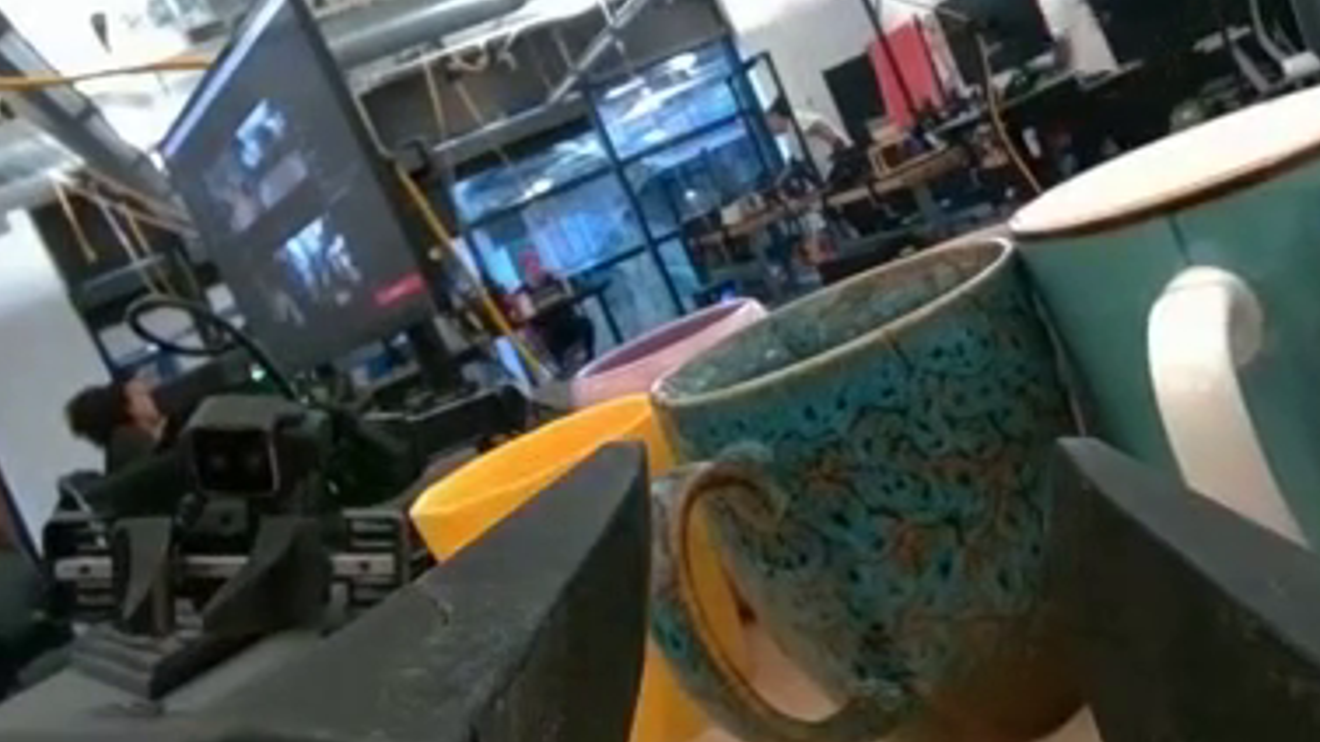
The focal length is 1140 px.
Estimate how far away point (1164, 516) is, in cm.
8.7
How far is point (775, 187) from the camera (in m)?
5.494
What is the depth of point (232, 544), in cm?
60.1
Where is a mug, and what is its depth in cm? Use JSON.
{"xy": [870, 418], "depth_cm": 25.0}
